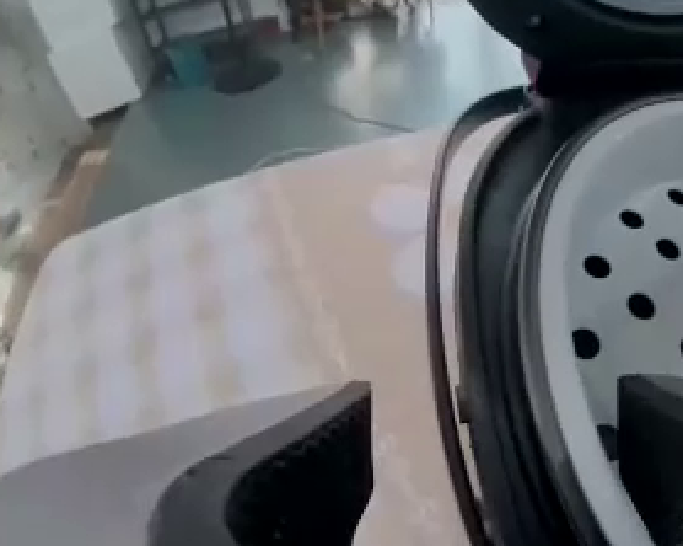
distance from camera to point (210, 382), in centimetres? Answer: 32.5 cm
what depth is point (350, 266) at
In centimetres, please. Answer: 34.9 cm
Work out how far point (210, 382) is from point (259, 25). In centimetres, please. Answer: 292.7 cm
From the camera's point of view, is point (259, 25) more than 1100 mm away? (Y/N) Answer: Y
